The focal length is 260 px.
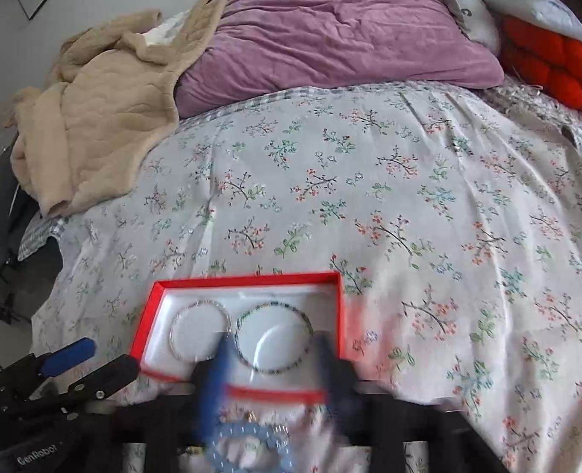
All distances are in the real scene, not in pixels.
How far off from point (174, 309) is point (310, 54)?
21.95 inches

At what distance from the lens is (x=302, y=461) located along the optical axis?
0.151 m

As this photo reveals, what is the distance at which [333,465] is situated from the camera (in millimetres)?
142

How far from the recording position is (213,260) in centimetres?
30.3

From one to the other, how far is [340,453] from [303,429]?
37 mm

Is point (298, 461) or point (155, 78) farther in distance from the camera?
point (155, 78)

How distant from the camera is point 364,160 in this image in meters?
0.332

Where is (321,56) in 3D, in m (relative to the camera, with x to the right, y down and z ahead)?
(0.071, -0.396, 0.475)

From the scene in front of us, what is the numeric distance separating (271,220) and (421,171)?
201 millimetres

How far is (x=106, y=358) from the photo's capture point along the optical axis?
245 mm

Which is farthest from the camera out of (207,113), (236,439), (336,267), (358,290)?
(207,113)

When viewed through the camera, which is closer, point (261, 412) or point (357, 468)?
point (357, 468)

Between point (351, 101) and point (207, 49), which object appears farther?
point (207, 49)

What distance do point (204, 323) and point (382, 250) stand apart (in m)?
0.184

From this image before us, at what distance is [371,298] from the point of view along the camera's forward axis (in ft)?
0.747

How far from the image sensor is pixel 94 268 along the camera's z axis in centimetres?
39.5

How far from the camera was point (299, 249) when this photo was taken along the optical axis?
0.922 feet

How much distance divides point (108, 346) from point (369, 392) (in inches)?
12.85

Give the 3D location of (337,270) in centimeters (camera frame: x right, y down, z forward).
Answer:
(4.7, 3.3, 25.8)

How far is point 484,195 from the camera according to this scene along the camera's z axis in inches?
10.07

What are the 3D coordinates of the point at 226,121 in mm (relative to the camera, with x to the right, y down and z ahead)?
(-117, -222, 456)

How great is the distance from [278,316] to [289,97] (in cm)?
41.6

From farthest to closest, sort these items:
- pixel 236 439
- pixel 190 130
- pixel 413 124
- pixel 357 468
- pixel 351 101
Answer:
pixel 190 130 > pixel 351 101 > pixel 413 124 > pixel 236 439 > pixel 357 468
